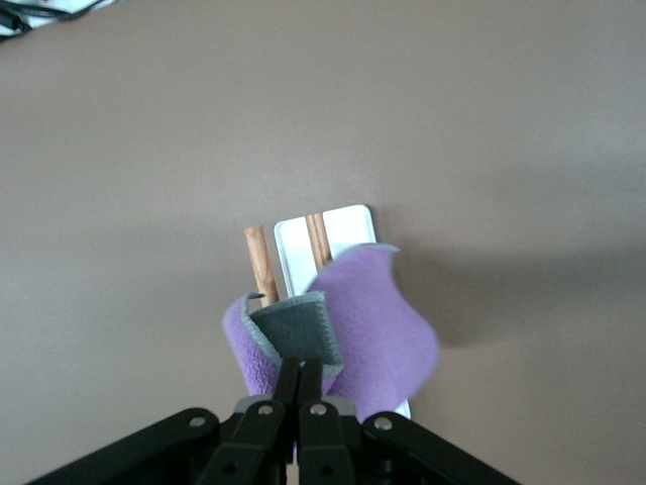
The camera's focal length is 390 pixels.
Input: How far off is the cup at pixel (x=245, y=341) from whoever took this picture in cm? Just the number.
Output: Can't see any cup.
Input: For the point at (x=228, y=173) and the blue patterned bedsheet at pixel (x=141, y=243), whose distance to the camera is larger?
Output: Not visible.
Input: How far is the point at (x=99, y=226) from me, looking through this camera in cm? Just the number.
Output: 49.0
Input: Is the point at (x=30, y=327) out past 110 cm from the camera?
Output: No.
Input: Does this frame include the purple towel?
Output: Yes.
